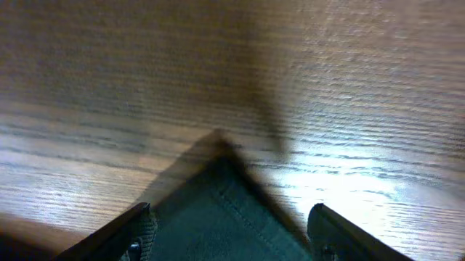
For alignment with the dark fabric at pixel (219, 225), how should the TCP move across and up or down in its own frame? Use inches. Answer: 0.2 in left, 1.0 in down
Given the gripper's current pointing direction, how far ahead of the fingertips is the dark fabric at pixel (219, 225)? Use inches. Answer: Roughly 0.8 in
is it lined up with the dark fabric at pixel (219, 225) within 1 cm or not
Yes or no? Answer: No
